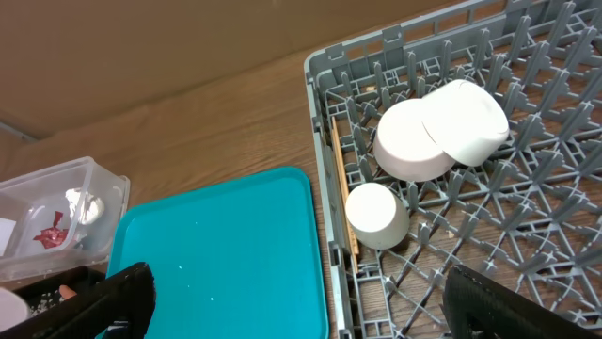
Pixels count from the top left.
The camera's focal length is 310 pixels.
Input: From the wrist camera, does the rack at pixel 564,246 show up left or right of the gripper?
Output: right
Input: How far is the rack at pixel 564,246 in front of your fingers, counting only the gripper's forward direction?
Output: 21.4 cm
